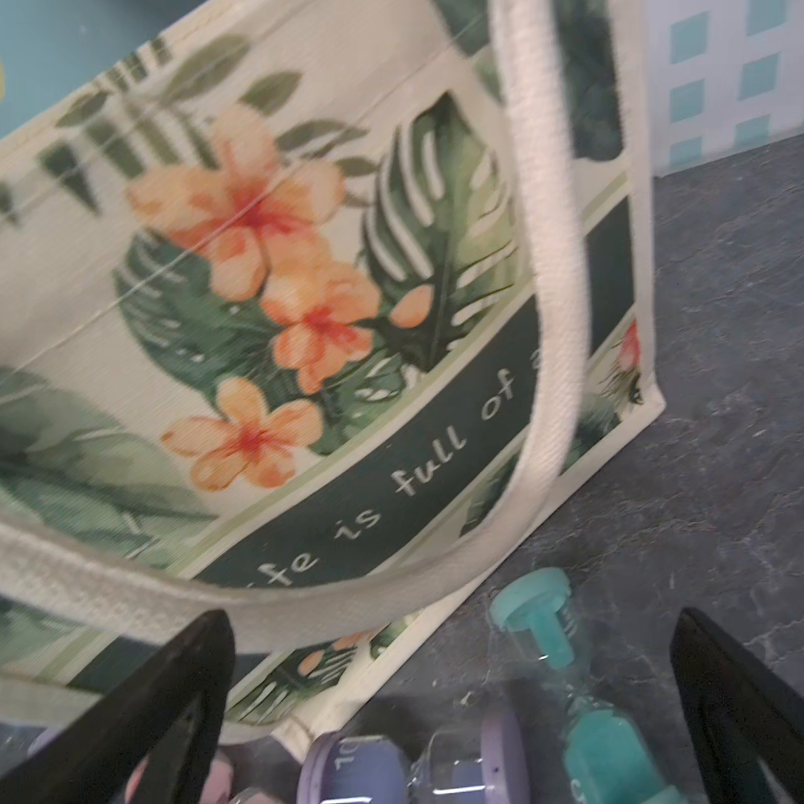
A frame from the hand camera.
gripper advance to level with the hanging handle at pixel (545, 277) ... 79 mm
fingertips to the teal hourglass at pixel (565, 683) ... Right by 55 mm, down by 139 mm, forward by 82 mm
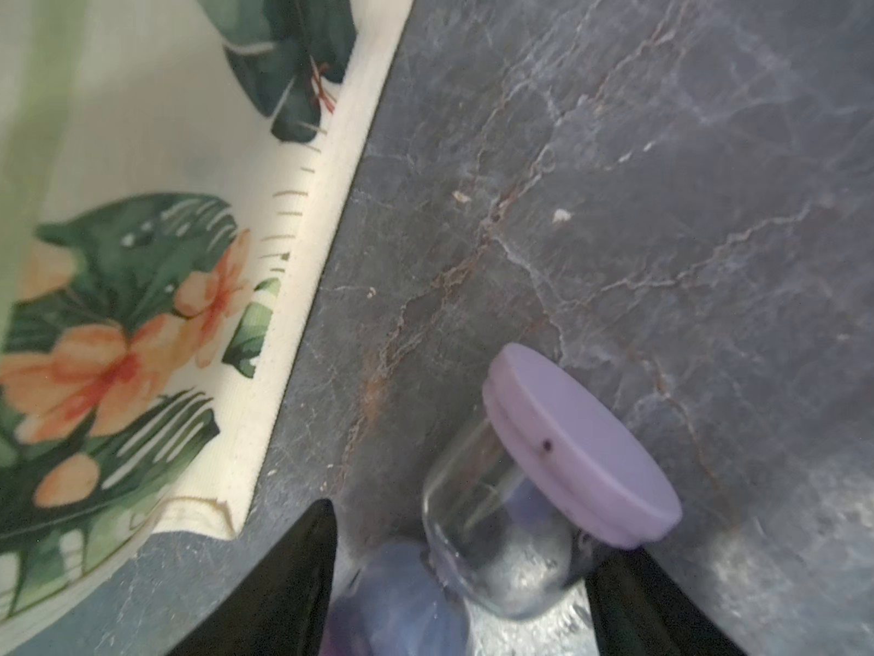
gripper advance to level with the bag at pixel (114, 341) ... 6 mm
